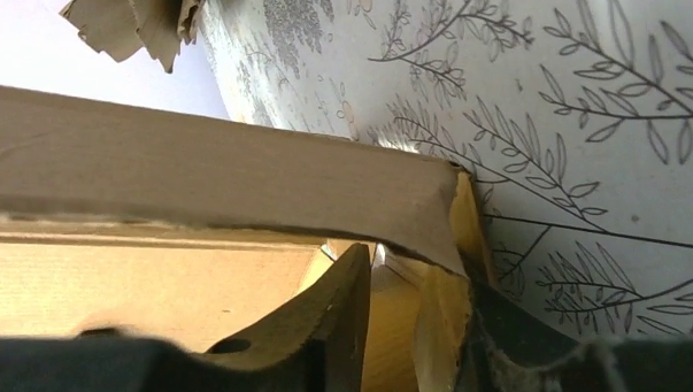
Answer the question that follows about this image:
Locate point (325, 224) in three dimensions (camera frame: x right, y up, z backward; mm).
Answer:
(-4, -6, -103)

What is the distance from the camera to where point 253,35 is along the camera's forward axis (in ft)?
1.024

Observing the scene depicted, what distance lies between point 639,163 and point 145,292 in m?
0.203

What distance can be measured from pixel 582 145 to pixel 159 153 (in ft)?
0.266

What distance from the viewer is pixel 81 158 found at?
0.098 meters

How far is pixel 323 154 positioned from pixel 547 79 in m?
0.055

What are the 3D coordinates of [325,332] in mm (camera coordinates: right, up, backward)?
(-3, -22, -82)

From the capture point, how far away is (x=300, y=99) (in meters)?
0.263

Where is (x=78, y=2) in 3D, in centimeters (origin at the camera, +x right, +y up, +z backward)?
(-12.5, 9.1, -24.7)

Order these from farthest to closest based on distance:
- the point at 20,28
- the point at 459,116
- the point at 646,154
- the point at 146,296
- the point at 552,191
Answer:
the point at 20,28 > the point at 146,296 > the point at 459,116 > the point at 552,191 > the point at 646,154

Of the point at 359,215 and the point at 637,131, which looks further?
the point at 359,215

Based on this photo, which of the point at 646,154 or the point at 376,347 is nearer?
the point at 646,154

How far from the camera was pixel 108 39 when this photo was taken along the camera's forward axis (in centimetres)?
32.9

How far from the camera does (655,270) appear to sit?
7.4 cm

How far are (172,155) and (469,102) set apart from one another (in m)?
0.064

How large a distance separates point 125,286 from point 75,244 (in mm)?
33

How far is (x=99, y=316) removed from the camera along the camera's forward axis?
0.227 meters

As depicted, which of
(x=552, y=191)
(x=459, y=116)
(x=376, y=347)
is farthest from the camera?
(x=376, y=347)

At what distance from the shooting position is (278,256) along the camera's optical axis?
0.749ft

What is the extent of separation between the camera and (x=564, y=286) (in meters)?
0.100

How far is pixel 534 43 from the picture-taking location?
0.082 meters

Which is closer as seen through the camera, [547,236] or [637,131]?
[637,131]

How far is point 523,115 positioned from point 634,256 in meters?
0.033
